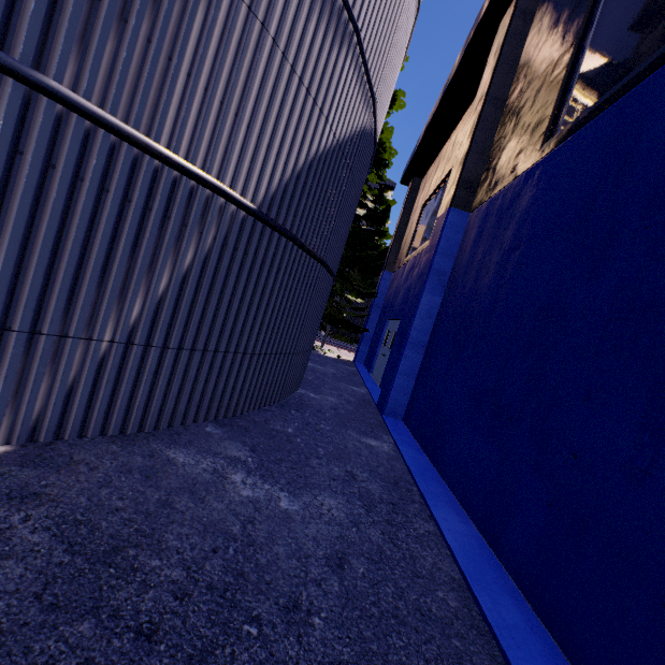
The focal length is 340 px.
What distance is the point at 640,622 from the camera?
1.98 meters

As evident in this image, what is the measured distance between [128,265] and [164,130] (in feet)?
4.22

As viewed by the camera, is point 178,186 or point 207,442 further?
point 207,442

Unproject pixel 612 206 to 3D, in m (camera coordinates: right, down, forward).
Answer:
(2.73, -1.22, 3.32)

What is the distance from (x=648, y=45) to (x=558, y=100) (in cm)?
161

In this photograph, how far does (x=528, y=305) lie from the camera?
4.24m

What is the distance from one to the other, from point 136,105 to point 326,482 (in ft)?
13.5

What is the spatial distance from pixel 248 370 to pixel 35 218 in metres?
3.01

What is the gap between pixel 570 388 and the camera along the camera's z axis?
10.2ft

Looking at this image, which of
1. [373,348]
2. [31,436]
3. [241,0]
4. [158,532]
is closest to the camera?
[158,532]

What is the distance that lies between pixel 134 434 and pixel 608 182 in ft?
18.4

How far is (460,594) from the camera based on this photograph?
9.03ft

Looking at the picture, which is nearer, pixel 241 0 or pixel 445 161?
pixel 241 0

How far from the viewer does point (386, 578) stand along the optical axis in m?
2.68

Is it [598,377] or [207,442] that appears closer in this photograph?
[598,377]

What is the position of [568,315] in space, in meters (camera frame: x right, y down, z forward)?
(2.40, -0.17, 3.45)

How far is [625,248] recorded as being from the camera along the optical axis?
118 inches

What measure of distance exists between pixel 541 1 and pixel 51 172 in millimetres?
10195

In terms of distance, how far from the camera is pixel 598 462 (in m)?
2.58

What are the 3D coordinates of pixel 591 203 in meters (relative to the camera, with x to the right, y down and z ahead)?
(2.78, -1.38, 3.65)

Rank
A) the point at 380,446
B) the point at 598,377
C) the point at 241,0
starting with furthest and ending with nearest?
the point at 380,446
the point at 241,0
the point at 598,377

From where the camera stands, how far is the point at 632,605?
2.05 m

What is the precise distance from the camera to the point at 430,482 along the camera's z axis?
4.78 m
